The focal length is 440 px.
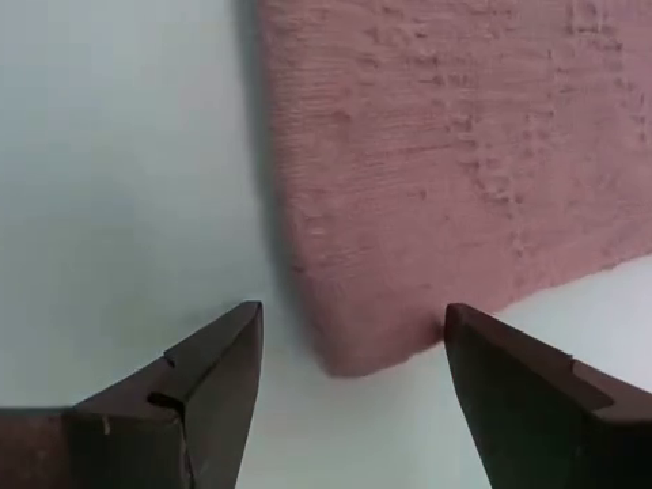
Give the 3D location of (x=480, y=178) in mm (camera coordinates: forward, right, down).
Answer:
(125, 43, -18)

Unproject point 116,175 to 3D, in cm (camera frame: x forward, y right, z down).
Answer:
(9.8, -4.7, -1.6)

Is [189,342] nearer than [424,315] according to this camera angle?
Yes

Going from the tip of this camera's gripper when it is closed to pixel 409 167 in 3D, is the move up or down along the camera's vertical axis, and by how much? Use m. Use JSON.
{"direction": "up", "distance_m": 0.039}

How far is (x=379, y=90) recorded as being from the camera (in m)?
0.111

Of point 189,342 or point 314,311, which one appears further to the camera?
point 314,311

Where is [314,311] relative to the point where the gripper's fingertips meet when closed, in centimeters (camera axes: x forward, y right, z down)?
(0.3, -1.0, -0.2)

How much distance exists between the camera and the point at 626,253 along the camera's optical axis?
150 millimetres

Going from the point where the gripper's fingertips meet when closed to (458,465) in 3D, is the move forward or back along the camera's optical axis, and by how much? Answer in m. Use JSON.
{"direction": "forward", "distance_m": 0.031}

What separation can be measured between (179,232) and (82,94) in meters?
0.037

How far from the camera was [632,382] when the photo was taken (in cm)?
15.8

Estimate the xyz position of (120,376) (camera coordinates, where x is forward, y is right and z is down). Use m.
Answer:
(0.101, -0.048, 0.031)

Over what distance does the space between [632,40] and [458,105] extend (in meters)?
0.070

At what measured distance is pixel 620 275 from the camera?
0.501ft

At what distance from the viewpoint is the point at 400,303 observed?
0.119 metres

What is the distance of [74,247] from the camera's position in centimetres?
9.6

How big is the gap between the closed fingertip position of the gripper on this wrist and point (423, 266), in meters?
0.026

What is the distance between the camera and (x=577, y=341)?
14.7 centimetres

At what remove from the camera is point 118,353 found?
0.102 m

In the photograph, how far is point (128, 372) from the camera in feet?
0.334

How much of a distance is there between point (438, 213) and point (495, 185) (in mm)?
20

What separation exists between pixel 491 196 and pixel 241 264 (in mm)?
72

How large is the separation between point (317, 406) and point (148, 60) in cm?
9.7

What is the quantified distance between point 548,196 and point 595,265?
32mm

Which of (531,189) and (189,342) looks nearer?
(189,342)
